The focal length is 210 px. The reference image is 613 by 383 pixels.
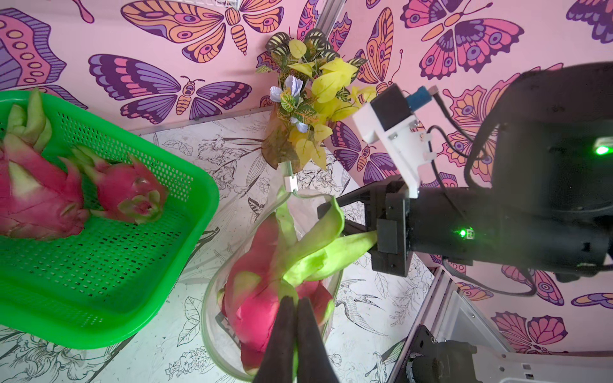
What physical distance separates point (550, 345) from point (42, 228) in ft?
3.458

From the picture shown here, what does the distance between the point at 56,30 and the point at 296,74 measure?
394mm

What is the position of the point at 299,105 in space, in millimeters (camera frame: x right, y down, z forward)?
(6, -156, 434)

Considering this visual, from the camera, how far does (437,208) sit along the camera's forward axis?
0.584 ft

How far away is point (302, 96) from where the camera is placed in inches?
19.03

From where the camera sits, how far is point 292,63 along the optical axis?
464mm

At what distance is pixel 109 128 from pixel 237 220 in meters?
0.274

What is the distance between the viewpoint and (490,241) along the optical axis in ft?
0.515

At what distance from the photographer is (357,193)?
0.219 metres

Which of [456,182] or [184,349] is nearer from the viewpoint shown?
[184,349]

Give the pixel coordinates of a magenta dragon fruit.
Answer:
(258,299)

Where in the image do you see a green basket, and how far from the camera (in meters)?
[99,292], 0.329 meters

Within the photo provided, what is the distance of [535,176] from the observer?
0.117 metres

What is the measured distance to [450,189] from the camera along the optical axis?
0.608 ft

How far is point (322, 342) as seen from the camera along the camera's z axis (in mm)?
69

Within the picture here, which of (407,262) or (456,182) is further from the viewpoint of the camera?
(456,182)

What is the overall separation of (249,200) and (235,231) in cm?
8.5

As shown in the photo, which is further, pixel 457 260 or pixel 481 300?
pixel 481 300

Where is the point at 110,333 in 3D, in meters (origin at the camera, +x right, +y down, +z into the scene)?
(-0.214, 0.158, 0.248)
